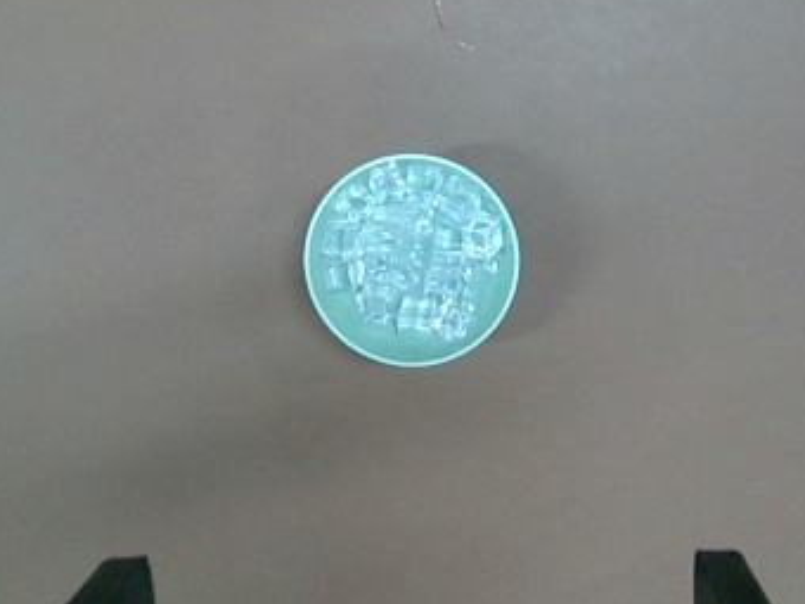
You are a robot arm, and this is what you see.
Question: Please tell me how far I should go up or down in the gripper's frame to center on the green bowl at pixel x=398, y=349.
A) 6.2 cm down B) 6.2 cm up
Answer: A)

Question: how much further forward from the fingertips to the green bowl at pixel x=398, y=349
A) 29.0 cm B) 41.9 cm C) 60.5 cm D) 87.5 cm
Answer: B)

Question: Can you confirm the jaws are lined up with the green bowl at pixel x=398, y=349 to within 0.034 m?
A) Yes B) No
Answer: B)

